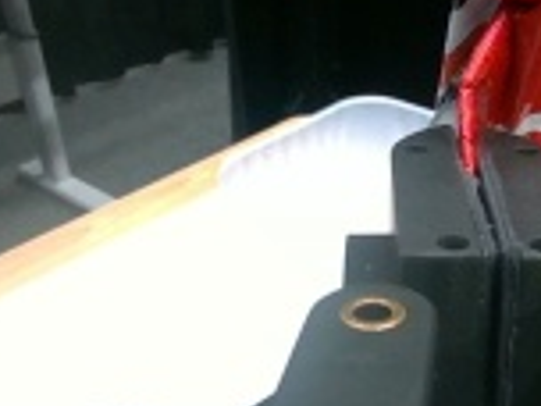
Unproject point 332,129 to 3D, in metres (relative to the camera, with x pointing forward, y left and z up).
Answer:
(0.465, -0.038, 0.043)

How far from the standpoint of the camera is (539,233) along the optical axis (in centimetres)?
8.4

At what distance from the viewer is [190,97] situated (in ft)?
8.403

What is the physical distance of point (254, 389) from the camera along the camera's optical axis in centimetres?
39.9

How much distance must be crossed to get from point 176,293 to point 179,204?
0.119 m

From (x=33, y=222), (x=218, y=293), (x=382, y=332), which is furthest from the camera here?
(x=33, y=222)

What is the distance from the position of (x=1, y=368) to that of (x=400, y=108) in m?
0.263

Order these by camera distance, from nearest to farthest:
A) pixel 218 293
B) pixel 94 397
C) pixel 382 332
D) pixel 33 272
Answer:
pixel 382 332
pixel 94 397
pixel 218 293
pixel 33 272

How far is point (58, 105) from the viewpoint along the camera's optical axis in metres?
2.547

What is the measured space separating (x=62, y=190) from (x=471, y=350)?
1.922 m

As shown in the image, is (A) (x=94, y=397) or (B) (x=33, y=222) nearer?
(A) (x=94, y=397)

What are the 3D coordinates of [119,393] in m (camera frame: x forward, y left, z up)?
(0.410, 0.074, -0.097)

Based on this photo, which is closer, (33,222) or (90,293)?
(90,293)

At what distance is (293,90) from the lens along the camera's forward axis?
1633 mm

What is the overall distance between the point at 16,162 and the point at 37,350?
1.867 meters

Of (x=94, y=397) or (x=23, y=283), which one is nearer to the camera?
(x=94, y=397)

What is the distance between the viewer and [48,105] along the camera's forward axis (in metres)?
1.880

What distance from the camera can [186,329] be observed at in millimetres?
448

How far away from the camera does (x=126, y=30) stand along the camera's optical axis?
2.591 metres

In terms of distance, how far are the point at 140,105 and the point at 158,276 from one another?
2.080 m

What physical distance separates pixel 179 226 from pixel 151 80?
7.288ft

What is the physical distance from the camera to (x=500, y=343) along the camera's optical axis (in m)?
0.085

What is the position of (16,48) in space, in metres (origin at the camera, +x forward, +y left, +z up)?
(1.811, 0.540, 0.335)
